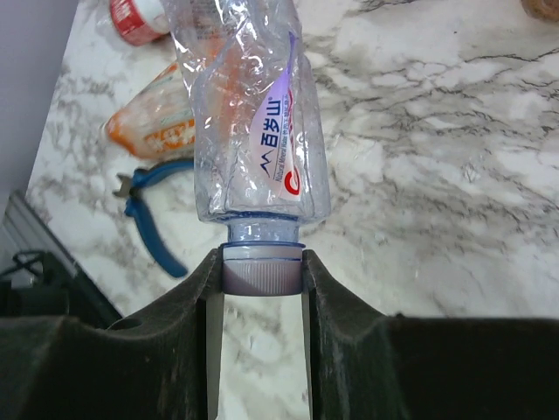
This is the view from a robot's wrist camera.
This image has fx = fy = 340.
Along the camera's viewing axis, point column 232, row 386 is 295 millimeters out.
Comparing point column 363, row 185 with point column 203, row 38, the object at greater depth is point column 363, row 185.
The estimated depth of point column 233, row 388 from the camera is 294 millimeters.
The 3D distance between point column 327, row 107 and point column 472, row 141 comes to 106 millimeters.
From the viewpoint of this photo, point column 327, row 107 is 263 millimeters away.
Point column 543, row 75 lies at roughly 188 millimeters from the camera.
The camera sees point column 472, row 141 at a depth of 205 millimeters.
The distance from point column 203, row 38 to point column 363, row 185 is 149 millimeters.
